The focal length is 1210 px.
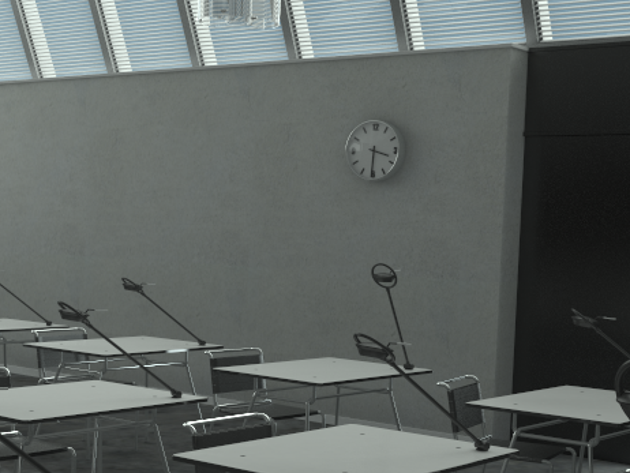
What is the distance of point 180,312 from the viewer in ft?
30.4

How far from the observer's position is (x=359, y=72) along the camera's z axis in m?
8.23

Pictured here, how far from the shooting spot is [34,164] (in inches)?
410

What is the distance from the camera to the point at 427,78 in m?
7.86

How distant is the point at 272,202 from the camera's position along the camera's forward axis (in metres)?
8.69

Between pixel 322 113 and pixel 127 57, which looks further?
pixel 127 57

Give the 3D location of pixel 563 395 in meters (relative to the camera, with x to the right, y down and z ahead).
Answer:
(1.10, 0.70, 5.28)

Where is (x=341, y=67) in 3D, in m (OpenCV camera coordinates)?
(0.18, -1.16, 8.32)

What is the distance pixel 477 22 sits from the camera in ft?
25.8

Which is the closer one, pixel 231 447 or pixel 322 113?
pixel 231 447

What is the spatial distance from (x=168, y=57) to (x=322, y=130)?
1860 mm

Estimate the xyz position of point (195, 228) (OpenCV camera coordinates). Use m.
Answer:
(-0.90, -0.06, 9.18)

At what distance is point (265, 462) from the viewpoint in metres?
3.58

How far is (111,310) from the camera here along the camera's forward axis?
32.1 feet

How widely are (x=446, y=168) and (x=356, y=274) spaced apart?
100cm

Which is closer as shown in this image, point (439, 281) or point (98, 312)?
point (439, 281)

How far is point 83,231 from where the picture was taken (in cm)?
1000

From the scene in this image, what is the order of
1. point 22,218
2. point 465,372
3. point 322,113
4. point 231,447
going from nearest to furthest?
1. point 231,447
2. point 465,372
3. point 322,113
4. point 22,218

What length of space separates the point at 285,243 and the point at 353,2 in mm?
1746

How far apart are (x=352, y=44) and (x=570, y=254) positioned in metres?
2.27

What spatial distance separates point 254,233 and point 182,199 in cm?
79

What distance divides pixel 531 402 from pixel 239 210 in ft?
13.9

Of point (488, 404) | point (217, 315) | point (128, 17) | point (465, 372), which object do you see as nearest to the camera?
point (488, 404)
